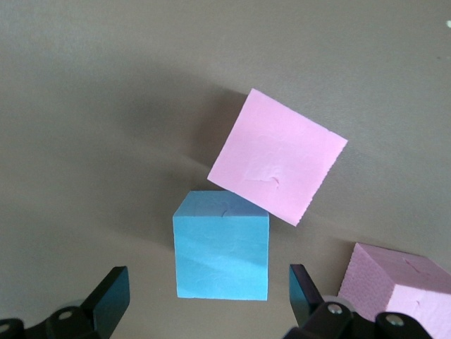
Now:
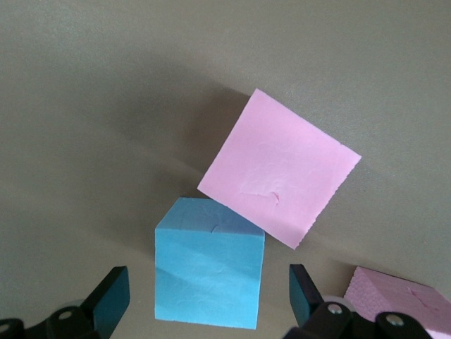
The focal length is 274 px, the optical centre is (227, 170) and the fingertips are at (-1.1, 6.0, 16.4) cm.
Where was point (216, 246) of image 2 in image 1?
[226, 228]
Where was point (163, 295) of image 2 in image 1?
[183, 275]
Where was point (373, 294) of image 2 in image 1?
[370, 265]
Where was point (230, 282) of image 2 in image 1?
[241, 259]
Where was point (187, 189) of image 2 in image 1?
[196, 183]
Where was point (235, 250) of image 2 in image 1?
[243, 231]
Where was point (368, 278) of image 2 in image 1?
[367, 252]
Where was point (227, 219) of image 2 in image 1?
[234, 205]
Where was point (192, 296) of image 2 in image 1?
[208, 274]
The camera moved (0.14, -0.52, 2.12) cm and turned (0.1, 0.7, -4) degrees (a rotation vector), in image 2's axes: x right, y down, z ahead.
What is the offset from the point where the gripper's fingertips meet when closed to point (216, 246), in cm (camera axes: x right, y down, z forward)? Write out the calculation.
Same point in image 1: (226, 228)
Lens distortion: small
Corrected for the turn = (226, 228) rotated by (-0.1, -0.7, 4) degrees = (219, 228)
Shift in y = 228 − 246 = -18 px
Pixels from centre = 228 − 170 = 58 px
Depth = (focal length × move down − pixels from centre × move ahead) ÷ shift = (274 × (-0.52) − 58 × 2.12) ÷ (-18) = (-142.48 − 122.96) ÷ (-18) = -265.44 ÷ (-18) = 14.7 cm
Right of the camera = (x − centre x) × depth ÷ focal length = (216 − 227) × 14.7 ÷ 274 = -0.6 cm
Down from the camera = (y − centre y) × depth ÷ focal length = (246 − 170) × 14.7 ÷ 274 = 4.1 cm
Offset = (right, down, depth) − fingertips = (-0.6, 4.1, 14.7) − (-1.1, 6.0, 16.4) = (0.5, -1.9, -1.7) cm
Between the fingers? no
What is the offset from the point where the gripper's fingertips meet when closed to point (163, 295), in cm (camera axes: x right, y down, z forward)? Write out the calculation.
Same point in image 1: (183, 275)
Lens distortion: small
Corrected for the turn = (183, 275) rotated by (-0.1, -0.7, 4) degrees = (172, 272)
Shift in y = 272 − 295 = -23 px
Pixels from centre = 272 − 170 = 102 px
Depth = (focal length × move down − pixels from centre × move ahead) ÷ shift = (274 × (-0.52) − 102 × 2.12) ÷ (-23) = (-142.48 − 216.24) ÷ (-23) = -358.72 ÷ (-23) = 15.6 cm
Right of the camera = (x − centre x) × depth ÷ focal length = (163 − 227) × 15.6 ÷ 274 = -3.6 cm
Down from the camera = (y − centre y) × depth ÷ focal length = (295 − 170) × 15.6 ÷ 274 = 7.1 cm
Offset = (right, down, depth) − fingertips = (-3.6, 7.1, 15.6) − (-1.1, 6.0, 16.4) = (-2.5, 1.1, -0.8) cm
Between the fingers? maybe
